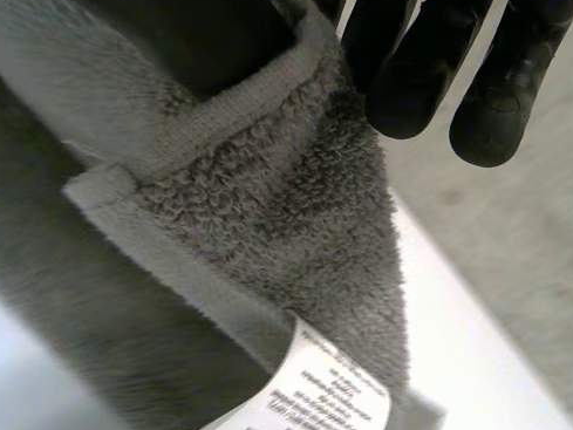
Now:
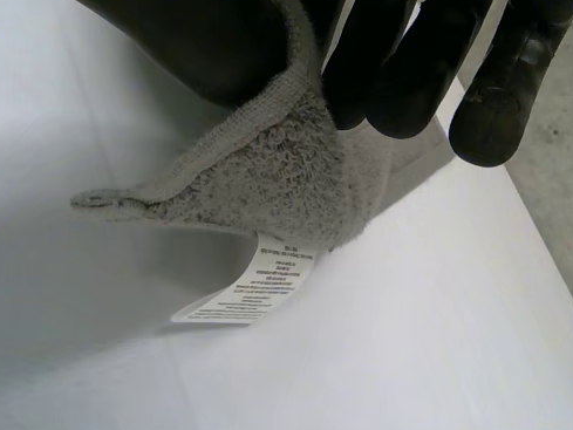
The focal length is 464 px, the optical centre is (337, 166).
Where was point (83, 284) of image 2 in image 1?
[88, 417]
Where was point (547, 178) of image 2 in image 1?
[457, 233]
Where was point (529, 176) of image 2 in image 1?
[443, 234]
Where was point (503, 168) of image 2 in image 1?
[420, 231]
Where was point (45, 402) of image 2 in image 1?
out of view
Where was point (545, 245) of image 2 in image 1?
[469, 290]
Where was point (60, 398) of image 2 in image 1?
out of view
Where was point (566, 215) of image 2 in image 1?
[479, 261]
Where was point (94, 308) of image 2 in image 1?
out of view
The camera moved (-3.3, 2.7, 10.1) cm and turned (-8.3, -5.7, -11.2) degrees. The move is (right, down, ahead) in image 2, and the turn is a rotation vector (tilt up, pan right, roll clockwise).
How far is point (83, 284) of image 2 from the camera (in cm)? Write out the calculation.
In image 1: (88, 417)
Lens distortion: small
Corrected for the turn = (88, 417) rotated by (8.3, 5.7, 11.2) degrees = (123, 284)
Disparity in x = 123 - 83 = 40 px
Pixels from centre = 123 - 337 = -214 px
Depth = (focal length × move right - pixels from centre × move ahead) / disparity = (464 × (-3.3) - (-214) × 10.1) / 40 = (-1531.2 - (-2161.4)) / 40 = 630.2 / 40 = 15.8 cm
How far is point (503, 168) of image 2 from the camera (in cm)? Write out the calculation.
In image 1: (420, 231)
Lens distortion: small
Corrected for the turn = (420, 231) rotated by (8.3, 5.7, 11.2) degrees = (459, 184)
Disparity in x = 459 - 503 = -44 px
Pixels from centre = 459 - 337 = 122 px
Depth = (focal length × move right - pixels from centre × move ahead) / disparity = (464 × (-3.3) - 122 × 10.1) / (-44) = (-1531.2 - 1232.2) / (-44) = -2763.4 / (-44) = 62.8 cm
